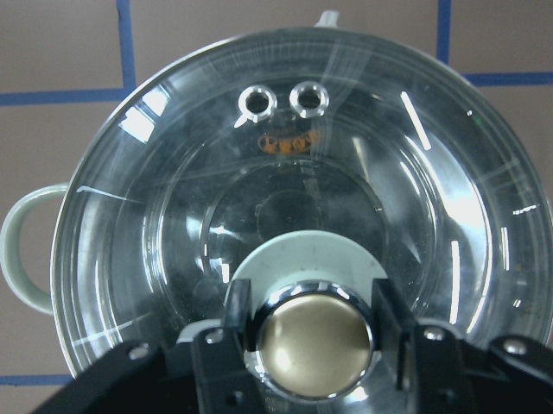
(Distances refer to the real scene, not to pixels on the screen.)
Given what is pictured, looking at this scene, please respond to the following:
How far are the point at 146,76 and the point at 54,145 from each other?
9.0 centimetres

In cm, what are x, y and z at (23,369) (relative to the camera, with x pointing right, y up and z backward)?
(-20.8, -13.1, -32.5)

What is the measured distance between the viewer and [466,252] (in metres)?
0.19

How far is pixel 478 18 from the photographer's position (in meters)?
0.31

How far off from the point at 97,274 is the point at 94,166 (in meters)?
0.05

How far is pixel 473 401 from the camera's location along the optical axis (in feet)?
0.27

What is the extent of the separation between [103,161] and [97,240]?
0.04m

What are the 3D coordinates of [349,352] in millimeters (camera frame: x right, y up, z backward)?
(23, -48, -133)

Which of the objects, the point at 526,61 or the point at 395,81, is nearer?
the point at 395,81

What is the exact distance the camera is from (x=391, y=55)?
17.5 centimetres

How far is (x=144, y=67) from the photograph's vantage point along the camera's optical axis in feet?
1.02

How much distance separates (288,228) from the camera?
200 mm

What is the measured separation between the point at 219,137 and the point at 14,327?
0.855ft

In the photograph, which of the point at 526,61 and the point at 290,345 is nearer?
the point at 290,345

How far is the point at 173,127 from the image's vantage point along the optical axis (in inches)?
7.38

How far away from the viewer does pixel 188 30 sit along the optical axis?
0.31m

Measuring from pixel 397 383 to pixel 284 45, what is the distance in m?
0.14

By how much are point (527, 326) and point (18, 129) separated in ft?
1.19

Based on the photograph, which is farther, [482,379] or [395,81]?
[395,81]

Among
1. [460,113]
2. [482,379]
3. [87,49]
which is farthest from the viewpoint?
[87,49]

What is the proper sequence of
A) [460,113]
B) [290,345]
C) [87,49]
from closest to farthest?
[290,345]
[460,113]
[87,49]

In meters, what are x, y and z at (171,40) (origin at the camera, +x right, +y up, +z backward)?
(-0.083, 0.130, -0.311)

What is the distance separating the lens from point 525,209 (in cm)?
17.9
